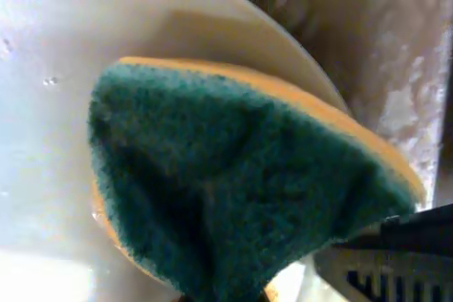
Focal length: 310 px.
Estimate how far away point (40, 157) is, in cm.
7.7
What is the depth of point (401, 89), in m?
0.126
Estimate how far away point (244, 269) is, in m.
0.076
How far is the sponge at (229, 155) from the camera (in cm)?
7.8
